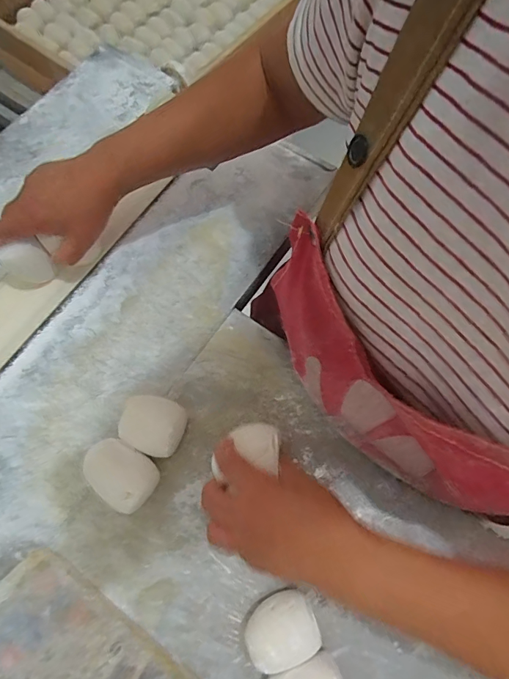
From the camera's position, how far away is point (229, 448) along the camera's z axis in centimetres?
35.9

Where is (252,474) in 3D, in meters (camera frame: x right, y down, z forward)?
(-0.002, 0.111, 0.339)

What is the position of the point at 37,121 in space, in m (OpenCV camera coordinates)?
(-0.290, -0.292, 0.549)

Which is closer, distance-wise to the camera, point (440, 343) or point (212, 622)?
point (440, 343)

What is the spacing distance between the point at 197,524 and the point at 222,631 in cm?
9.2

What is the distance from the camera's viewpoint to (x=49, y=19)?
1016mm

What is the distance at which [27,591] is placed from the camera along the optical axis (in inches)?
13.51

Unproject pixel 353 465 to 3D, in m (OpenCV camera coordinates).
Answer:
(0.102, 0.131, 0.423)

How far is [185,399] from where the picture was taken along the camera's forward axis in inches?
17.05

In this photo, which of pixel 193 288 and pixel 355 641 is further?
pixel 193 288

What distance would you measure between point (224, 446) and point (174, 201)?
12.61 inches

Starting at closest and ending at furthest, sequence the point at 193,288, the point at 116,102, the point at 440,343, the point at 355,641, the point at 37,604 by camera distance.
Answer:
the point at 440,343 → the point at 37,604 → the point at 355,641 → the point at 193,288 → the point at 116,102

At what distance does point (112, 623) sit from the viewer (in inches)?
13.85

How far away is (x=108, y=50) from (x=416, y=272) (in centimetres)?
58.9

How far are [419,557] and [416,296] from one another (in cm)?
17.9

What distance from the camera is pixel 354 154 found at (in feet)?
0.880

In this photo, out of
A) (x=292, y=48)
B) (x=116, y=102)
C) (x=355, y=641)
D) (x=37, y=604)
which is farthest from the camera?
(x=116, y=102)

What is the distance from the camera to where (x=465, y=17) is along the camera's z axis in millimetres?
197

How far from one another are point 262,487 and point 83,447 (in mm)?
201

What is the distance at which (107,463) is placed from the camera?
1.224 ft

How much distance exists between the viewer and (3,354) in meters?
0.443

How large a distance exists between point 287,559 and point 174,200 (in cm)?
42.2

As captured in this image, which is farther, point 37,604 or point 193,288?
point 193,288
